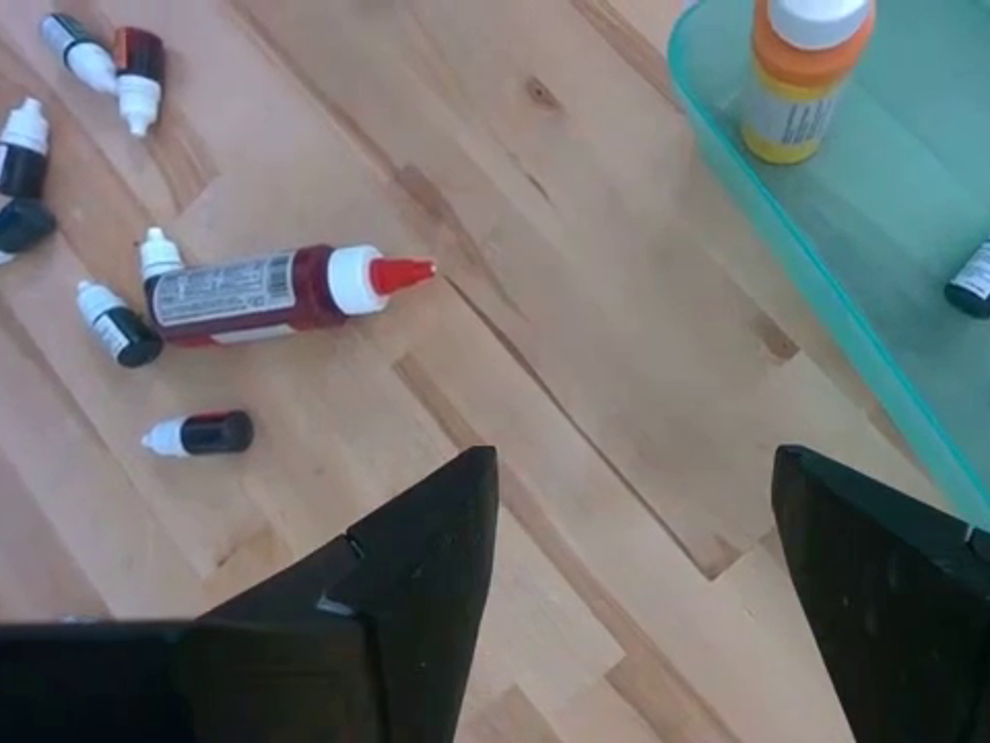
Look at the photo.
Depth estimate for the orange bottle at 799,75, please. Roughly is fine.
Approximately 20 centimetres
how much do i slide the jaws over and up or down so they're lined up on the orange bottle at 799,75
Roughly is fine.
Right by 5 centimetres / up by 7 centimetres
